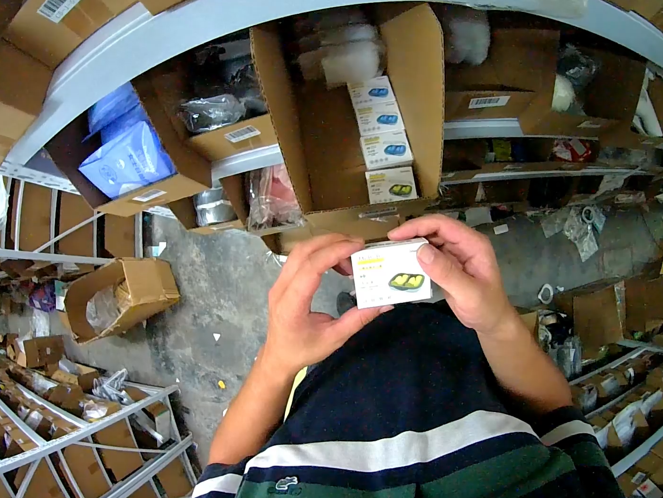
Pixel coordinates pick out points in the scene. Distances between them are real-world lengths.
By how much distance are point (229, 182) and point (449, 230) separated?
1.457ft

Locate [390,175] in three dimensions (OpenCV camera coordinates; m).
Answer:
(0.075, -0.095, 0.363)

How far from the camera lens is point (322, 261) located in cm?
21.8

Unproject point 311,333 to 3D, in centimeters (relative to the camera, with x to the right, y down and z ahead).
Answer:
(-1.7, 7.0, 23.6)

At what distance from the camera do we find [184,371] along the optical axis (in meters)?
1.480

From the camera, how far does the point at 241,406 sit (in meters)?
0.290

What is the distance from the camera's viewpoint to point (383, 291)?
0.764 feet

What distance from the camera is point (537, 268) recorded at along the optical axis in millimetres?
1277

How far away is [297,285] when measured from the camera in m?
0.221

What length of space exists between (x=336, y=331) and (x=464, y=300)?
4.31 inches

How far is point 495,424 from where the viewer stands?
0.190m

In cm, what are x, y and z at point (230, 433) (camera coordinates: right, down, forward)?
(-12.4, 22.5, 29.1)

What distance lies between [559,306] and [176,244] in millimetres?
2112

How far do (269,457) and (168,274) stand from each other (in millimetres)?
1395

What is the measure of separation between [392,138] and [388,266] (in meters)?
0.222

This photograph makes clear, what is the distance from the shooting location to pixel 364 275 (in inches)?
9.04

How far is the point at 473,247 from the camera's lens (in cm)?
21.9
